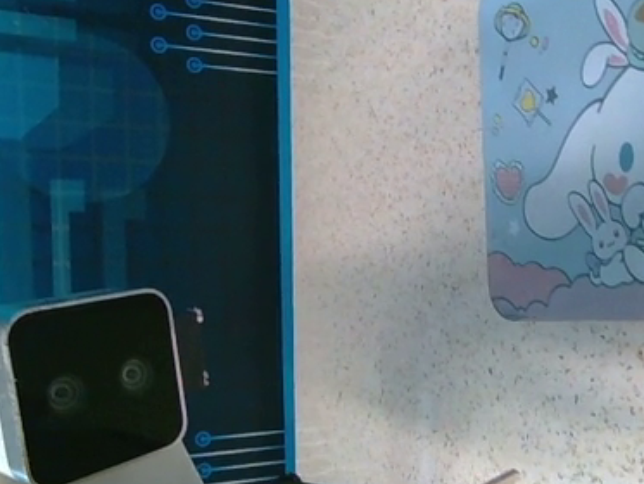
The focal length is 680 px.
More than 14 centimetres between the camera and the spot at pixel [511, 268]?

yes

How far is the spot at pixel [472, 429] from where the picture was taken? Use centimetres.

39.3 centimetres

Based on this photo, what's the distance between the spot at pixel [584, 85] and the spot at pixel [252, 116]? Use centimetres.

64.8 centimetres

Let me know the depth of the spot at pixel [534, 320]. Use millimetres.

223 millimetres

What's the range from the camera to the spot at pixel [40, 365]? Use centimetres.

16.0 centimetres

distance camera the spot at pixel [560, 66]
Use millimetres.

214 millimetres

